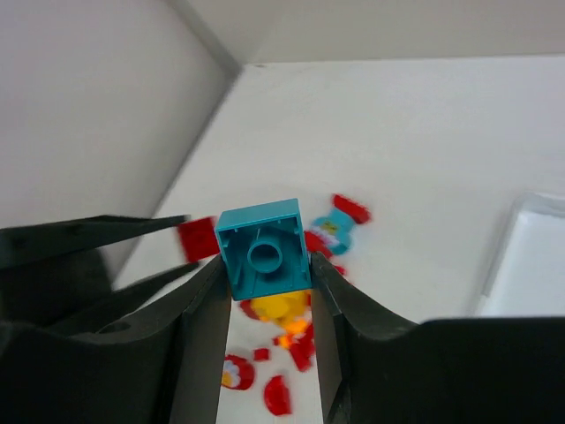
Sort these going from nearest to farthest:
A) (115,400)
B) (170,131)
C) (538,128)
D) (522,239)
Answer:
(115,400) → (522,239) → (538,128) → (170,131)

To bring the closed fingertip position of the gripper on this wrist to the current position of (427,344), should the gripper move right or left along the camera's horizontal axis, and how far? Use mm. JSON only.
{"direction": "right", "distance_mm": 20}

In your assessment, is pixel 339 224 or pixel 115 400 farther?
pixel 339 224

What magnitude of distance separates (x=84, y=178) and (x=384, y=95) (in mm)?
635

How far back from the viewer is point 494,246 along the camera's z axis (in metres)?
0.42

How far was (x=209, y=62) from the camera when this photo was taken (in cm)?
90.8

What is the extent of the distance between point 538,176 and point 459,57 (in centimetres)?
24.1

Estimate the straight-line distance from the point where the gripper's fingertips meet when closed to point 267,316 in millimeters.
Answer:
382

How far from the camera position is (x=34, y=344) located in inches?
1.40

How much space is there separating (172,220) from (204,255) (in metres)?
0.04

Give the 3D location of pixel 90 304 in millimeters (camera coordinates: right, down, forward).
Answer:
(-130, 60, 232)

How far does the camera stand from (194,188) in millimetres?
775

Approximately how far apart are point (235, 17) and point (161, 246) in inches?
19.86

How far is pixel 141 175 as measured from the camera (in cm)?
84.4

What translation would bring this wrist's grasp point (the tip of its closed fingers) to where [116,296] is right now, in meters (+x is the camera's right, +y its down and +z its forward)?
(-0.109, 0.036, 0.086)

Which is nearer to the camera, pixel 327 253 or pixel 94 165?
pixel 327 253

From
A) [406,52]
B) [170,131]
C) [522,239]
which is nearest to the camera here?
[522,239]

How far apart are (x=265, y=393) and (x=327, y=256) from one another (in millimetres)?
206

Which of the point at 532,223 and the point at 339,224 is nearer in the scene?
the point at 532,223

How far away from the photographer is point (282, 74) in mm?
789

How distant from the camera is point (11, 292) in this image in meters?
0.19

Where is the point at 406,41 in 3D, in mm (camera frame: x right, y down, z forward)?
(201, -283, 567)

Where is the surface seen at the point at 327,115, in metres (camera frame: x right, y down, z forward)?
(0.083, -0.188, 0.661)

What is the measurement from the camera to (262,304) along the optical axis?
499mm

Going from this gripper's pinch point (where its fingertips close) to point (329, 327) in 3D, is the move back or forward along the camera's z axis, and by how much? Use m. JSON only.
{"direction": "back", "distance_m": 0.066}

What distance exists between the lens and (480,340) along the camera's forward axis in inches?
1.28

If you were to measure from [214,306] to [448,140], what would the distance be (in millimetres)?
504
